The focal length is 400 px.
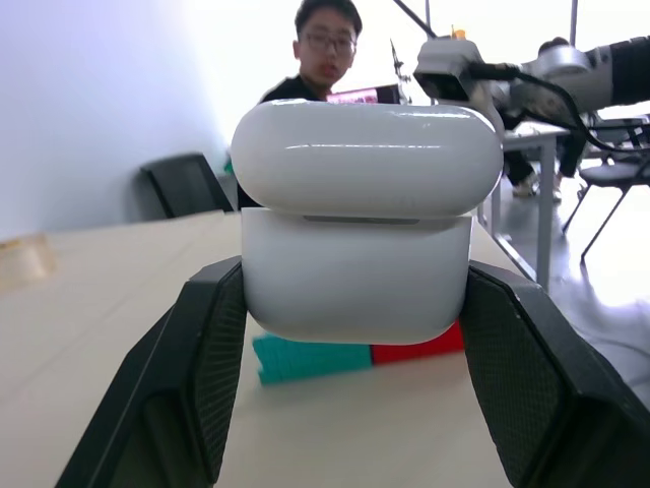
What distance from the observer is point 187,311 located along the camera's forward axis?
0.07 m

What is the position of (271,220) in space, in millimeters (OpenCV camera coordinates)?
(-11, -6, 85)

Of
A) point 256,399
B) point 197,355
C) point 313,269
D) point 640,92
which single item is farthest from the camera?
point 640,92

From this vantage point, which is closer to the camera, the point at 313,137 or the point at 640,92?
the point at 313,137

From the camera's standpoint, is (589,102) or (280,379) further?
(589,102)

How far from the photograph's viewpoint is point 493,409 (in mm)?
77

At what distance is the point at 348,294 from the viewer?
84mm

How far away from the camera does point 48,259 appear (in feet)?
1.89

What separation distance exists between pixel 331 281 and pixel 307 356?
181mm

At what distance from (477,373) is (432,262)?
0.086ft

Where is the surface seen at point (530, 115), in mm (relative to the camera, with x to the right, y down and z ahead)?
(193, -122, 369)

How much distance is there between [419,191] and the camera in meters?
0.07

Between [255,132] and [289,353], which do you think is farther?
[289,353]

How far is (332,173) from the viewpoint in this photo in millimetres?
75

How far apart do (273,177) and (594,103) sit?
0.38 m

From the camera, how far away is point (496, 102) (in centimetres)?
36.0

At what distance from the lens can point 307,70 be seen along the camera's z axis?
982 mm

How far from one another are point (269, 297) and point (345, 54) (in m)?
1.01

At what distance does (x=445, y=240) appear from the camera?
81mm

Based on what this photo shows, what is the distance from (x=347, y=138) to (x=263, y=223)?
0.084ft

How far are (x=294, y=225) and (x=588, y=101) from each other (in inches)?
14.79

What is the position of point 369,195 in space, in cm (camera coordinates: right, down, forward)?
(0.9, -1.0, 7.6)

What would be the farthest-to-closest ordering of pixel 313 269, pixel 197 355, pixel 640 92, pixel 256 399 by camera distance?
1. pixel 640 92
2. pixel 256 399
3. pixel 313 269
4. pixel 197 355
